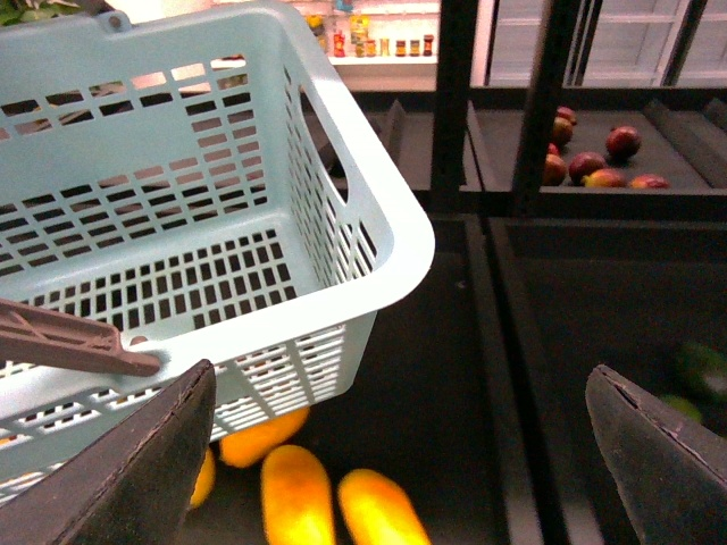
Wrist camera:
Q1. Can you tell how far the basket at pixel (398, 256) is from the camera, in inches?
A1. 7.5 inches

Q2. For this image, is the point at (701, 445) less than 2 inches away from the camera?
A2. no

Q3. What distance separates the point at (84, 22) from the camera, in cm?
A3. 30.0 centimeters

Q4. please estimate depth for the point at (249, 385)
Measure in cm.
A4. 24.0 centimeters

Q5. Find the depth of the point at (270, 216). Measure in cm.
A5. 45.4 centimeters

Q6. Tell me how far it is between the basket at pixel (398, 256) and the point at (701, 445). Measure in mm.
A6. 129 millimeters

